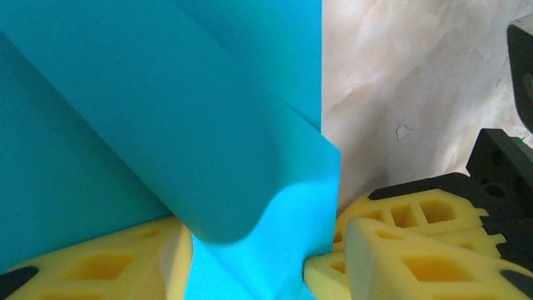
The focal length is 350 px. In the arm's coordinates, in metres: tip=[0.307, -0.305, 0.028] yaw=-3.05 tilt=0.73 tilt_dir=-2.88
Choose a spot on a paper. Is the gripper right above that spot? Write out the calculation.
Paper: at (230, 158)
Going straight down, the gripper lands at: (256, 225)
Error right in the image ≈ -0.007 m
Error up in the image ≈ 0.023 m
Image right, in the arm's axes = (cos(yaw), sin(yaw)) = (cos(-3.05), sin(-3.05)) = (-0.996, -0.091)
Image up, in the arm's axes = (-sin(yaw), cos(yaw)) = (0.091, -0.996)
Move = error right · image right + error up · image up = -0.007 · (-0.996, -0.091) + 0.023 · (0.091, -0.996) = (0.009, -0.022) m
New position = tip + move = (0.307, -0.305) + (0.009, -0.022) = (0.316, -0.327) m
Length of the move = √(0.009² + (-0.022)²) = 0.024 m
Lined up (within 0.02 m)? 0.024 ≥ 0.02, so no
